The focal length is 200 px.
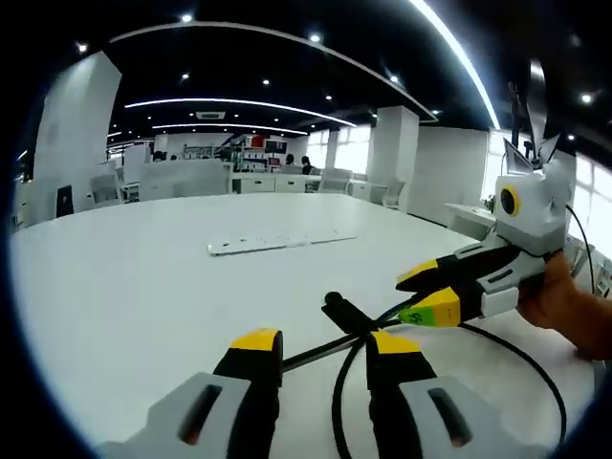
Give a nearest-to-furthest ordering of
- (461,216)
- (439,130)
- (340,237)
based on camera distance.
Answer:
(340,237)
(461,216)
(439,130)

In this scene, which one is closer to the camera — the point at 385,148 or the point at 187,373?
the point at 187,373

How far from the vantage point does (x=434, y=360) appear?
0.424ft

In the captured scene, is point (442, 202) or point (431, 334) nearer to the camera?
point (431, 334)

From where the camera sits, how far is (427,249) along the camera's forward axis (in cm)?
40.2

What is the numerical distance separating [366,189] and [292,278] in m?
2.94

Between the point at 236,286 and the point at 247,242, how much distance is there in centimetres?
13.2

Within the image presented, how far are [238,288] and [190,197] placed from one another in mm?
686

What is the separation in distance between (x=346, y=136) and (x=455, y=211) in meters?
4.77

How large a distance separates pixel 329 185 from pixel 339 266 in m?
2.33

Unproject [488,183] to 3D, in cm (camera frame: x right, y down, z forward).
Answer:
(363.2, -113.9, 314.3)

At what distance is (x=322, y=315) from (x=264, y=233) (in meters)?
0.24

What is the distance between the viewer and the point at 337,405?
0.304 ft

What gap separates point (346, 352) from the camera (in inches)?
5.66

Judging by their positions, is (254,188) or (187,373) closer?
(187,373)

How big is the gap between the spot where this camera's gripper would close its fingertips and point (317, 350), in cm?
3.8

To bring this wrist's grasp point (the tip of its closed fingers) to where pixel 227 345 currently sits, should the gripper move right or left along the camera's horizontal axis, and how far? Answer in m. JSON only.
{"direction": "left", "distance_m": 0.072}

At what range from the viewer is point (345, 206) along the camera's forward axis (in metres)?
0.78

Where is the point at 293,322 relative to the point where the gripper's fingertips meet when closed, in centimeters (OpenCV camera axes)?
(-2.2, 2.9, 4.8)

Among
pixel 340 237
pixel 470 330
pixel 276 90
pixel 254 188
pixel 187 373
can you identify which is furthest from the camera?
pixel 276 90

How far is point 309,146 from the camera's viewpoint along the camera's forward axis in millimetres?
5689

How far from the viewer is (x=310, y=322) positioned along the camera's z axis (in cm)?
17.5

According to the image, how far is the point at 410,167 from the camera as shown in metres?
4.04

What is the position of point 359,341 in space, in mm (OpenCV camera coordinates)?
(32, 89, 151)

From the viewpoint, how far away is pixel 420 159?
448.5cm

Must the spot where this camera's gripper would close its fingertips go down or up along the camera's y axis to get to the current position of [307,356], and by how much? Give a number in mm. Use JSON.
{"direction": "down", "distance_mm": 39}

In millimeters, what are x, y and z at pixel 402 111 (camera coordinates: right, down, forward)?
(1732, -2636, 3446)
